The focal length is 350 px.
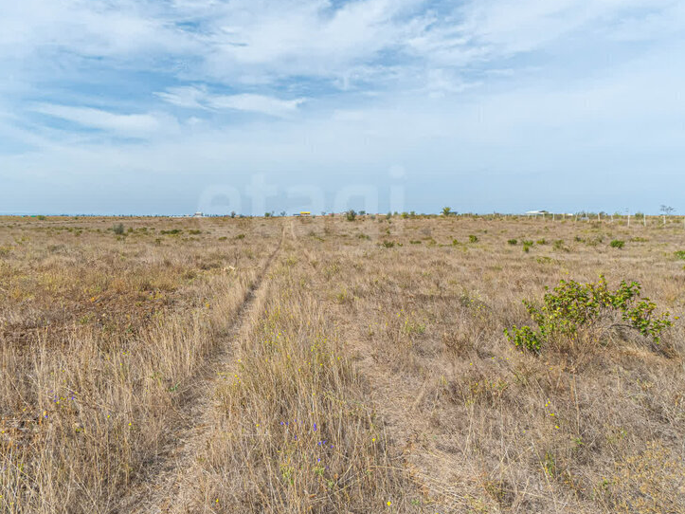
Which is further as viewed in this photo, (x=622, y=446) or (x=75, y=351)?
(x=75, y=351)

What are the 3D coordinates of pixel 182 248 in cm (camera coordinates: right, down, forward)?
(-1133, -54, 2346)

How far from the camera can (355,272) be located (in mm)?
14963

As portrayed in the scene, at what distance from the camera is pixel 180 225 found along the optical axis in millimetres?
64159

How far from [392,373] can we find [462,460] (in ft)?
7.15

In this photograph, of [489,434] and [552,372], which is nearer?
[489,434]

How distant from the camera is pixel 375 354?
6.43 metres

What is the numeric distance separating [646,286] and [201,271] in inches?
615

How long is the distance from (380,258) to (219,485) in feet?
57.0

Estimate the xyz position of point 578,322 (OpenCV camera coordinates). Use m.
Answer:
(4.14, 1.17, 6.90)

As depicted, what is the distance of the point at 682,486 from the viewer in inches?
125

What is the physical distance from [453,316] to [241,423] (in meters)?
5.92

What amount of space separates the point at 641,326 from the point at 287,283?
896cm

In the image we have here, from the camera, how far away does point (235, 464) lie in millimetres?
3229

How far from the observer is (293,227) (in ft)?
198

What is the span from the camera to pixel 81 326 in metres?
6.59

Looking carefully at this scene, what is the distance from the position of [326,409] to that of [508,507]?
1.93 metres

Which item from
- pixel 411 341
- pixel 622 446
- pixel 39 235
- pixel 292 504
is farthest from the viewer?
pixel 39 235

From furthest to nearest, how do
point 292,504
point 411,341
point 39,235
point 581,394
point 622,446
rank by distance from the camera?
point 39,235 → point 411,341 → point 581,394 → point 622,446 → point 292,504

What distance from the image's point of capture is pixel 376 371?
5.82 metres

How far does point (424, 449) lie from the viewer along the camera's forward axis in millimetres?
3769

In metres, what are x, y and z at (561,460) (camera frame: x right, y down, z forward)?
(1.95, 1.85, 3.51)

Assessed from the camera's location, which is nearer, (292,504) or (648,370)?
(292,504)
